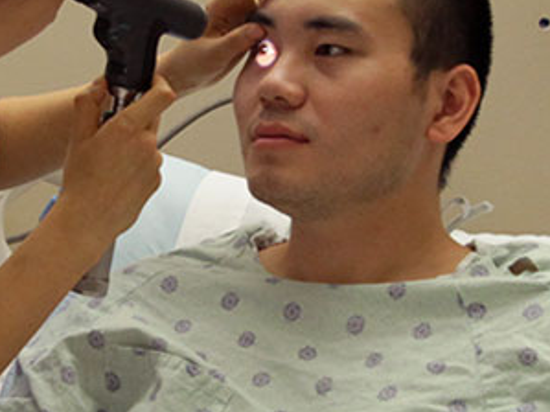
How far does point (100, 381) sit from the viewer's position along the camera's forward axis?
1.84 meters

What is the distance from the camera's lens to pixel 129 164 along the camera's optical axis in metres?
1.57

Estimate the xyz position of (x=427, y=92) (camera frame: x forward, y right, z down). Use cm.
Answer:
(193, 19, -14)

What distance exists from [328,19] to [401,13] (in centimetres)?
10

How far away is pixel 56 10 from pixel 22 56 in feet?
5.91

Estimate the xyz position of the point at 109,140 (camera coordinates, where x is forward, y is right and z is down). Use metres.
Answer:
(1.57, -0.17, -0.07)

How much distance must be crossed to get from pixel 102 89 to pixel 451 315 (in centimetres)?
50

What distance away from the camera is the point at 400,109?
188 centimetres

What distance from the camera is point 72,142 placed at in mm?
1619

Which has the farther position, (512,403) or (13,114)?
(13,114)

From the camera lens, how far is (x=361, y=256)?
191 cm

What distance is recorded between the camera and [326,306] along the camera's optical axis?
6.08 feet

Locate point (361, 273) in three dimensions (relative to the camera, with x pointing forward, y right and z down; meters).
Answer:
(1.91, 0.11, 0.09)

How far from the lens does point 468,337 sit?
5.80ft

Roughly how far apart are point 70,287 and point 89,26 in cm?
185

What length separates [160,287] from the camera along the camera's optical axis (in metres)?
1.94

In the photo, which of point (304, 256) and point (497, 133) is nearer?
point (304, 256)

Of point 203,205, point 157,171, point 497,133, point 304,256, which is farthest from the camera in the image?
point 497,133

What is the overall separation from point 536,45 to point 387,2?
1.17 meters

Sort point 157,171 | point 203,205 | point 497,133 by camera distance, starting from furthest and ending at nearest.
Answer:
point 497,133 → point 203,205 → point 157,171

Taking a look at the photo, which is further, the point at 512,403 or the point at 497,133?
the point at 497,133

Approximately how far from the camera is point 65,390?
182cm

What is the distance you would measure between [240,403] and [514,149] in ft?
4.76
